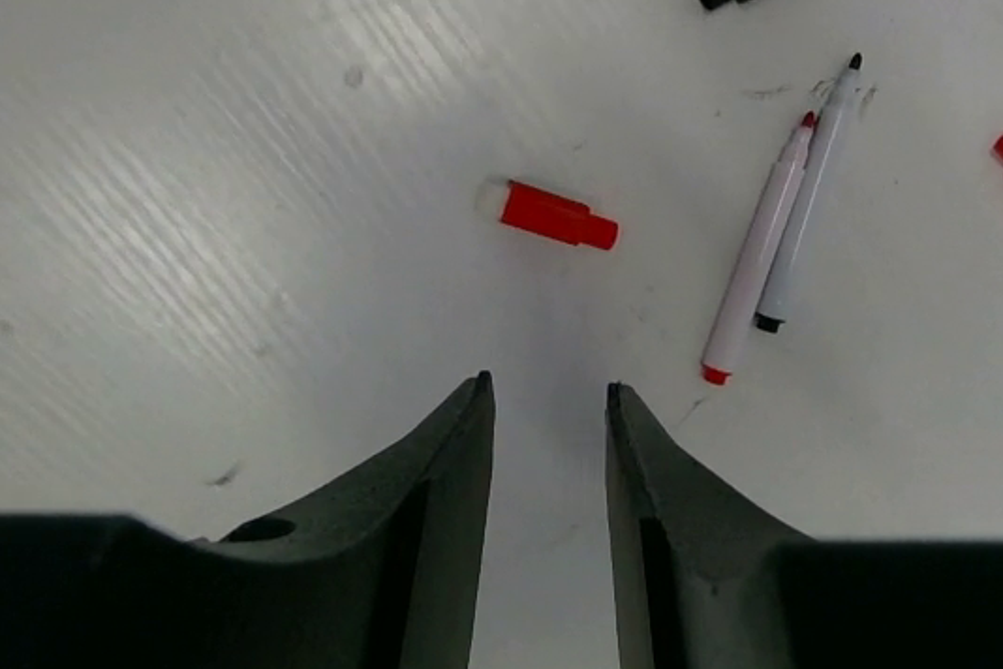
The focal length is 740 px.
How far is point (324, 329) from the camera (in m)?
0.212
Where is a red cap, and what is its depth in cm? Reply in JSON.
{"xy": [538, 211], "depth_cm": 20.4}
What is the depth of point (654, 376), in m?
0.236
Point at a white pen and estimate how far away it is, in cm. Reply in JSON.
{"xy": [780, 192], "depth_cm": 22.4}
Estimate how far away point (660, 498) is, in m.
0.087
